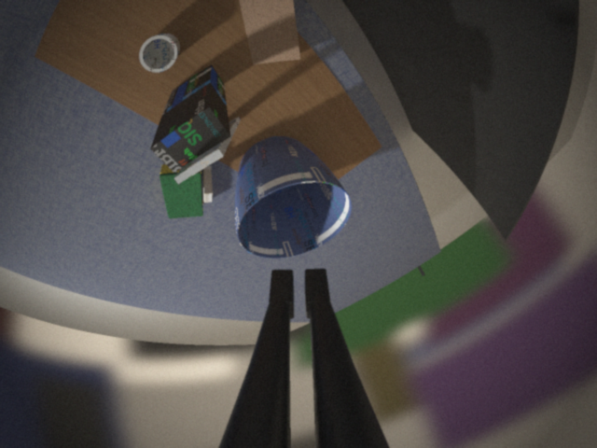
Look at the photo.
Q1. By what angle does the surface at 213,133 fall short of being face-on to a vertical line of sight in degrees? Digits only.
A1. 0

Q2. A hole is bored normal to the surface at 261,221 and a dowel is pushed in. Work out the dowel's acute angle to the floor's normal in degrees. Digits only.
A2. 81

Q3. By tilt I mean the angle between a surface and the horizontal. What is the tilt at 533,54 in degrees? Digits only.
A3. 90

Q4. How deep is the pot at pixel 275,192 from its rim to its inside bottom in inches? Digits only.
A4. 4.7

